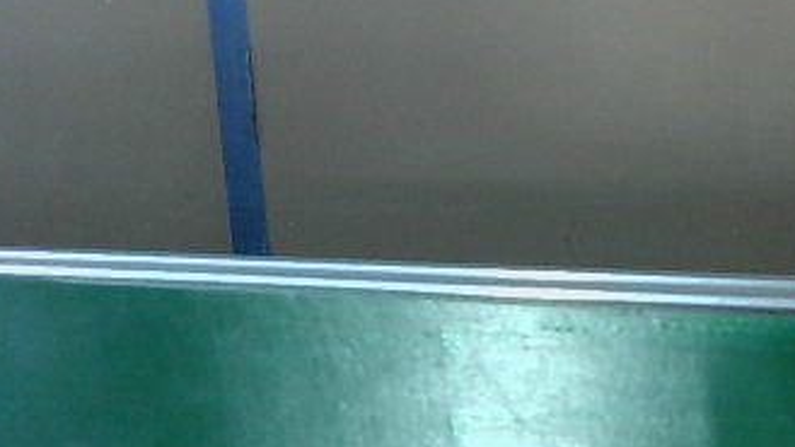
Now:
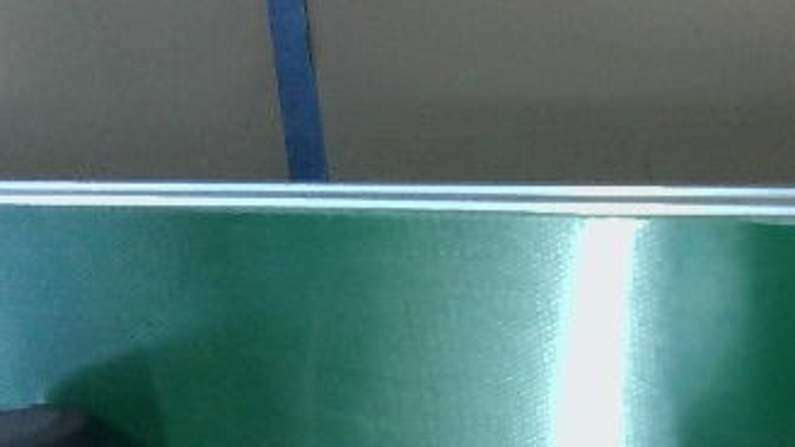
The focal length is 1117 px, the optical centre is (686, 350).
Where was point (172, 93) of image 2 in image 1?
[120, 162]
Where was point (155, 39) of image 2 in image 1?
[106, 112]
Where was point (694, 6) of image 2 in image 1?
[614, 102]
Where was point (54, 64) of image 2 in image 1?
[4, 130]
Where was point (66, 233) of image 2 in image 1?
[23, 299]
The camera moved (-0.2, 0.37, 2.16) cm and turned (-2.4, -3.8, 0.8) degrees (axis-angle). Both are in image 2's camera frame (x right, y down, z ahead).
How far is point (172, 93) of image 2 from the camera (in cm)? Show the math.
Match in image 1: (120, 162)
Lens distortion: small
Without the rotation = (120, 162) rotated by (2.4, 3.8, -0.8) degrees = (204, 127)
Parallax in y = 127 - 93 = 34 px
Pixels from centre = 127 - 350 = -223 px
Depth = (focal length * move down - pixels from centre * move ahead) / parallax = (1117 * 0.37 - (-223) * 2.16) / 34 = (413.29 - (-481.68)) / 34 = 894.97 / 34 = 26.3 cm
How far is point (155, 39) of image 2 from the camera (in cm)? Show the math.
Match in image 1: (106, 112)
Lens distortion: small
Without the rotation = (106, 112) rotated by (2.4, 3.8, -0.8) degrees = (189, 78)
Parallax in y = 78 - 39 = 39 px
Pixels from centre = 78 - 350 = -272 px
Depth = (focal length * move down - pixels from centre * move ahead) / parallax = (1117 * 0.37 - (-272) * 2.16) / 39 = (413.29 - (-587.52)) / 39 = 1000.81 / 39 = 25.7 cm
